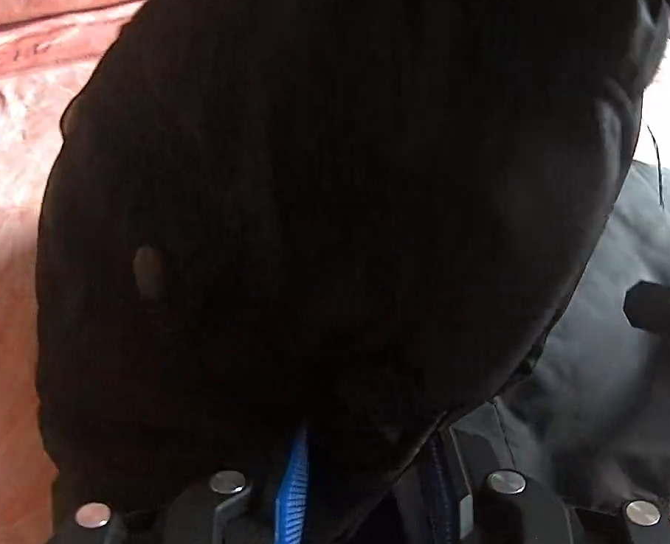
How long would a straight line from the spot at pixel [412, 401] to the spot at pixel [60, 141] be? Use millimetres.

Taking depth into account, the spot at pixel [412, 401] and the spot at pixel [60, 141] are 360 millimeters apart.

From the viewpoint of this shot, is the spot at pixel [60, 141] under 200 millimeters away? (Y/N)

N

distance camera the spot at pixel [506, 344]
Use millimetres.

The spot at pixel [506, 344] lies at roughly 76 millimeters from the camera.

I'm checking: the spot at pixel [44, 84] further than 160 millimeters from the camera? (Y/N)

Y

